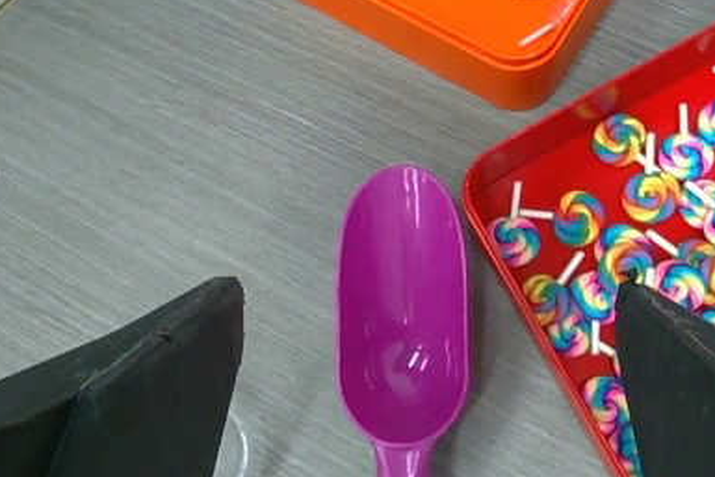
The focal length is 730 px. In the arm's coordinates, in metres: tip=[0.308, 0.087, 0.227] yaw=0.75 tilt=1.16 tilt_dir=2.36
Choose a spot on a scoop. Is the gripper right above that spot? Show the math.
Scoop: at (402, 258)
Spot straight below the gripper: (477, 373)
Offset right in the image ≈ -0.032 m
Offset up in the image ≈ 0.048 m
Image right, in the arm's axes = (cos(yaw), sin(yaw)) = (cos(0.75), sin(0.75)) = (0.732, 0.682)
Image up, in the arm's axes = (-sin(yaw), cos(yaw)) = (-0.682, 0.732)
Move = offset right × image right + offset up × image up = -0.032 × (0.732, 0.682) + 0.048 × (-0.682, 0.732) = (-0.056, 0.013) m
Goal = tip + move = (0.308, 0.087) + (-0.056, 0.013) = (0.252, 0.100) m
Distance to move = √((-0.056)² + 0.013²) = 0.057 m
Lined up (within 0.02 m)? 0.057 ≥ 0.02, so no
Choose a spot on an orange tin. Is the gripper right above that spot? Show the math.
Orange tin: at (426, 26)
Spot straight below the gripper: (477, 373)
Offset right in the image ≈ -0.020 m
Offset up in the image ≈ 0.155 m
Image right, in the arm's axes = (cos(yaw), sin(yaw)) = (cos(0.75), sin(0.75)) = (0.732, 0.682)
Image up, in the arm's axes = (-sin(yaw), cos(yaw)) = (-0.682, 0.732)
Move = offset right × image right + offset up × image up = -0.020 × (0.732, 0.682) + 0.155 × (-0.682, 0.732) = (-0.120, 0.100) m
Goal = tip + move = (0.308, 0.087) + (-0.120, 0.100) = (0.188, 0.187) m
Distance to move = √((-0.120)² + 0.100²) = 0.156 m
Lined up (within 0.02 m)? 0.156 ≥ 0.02, so no
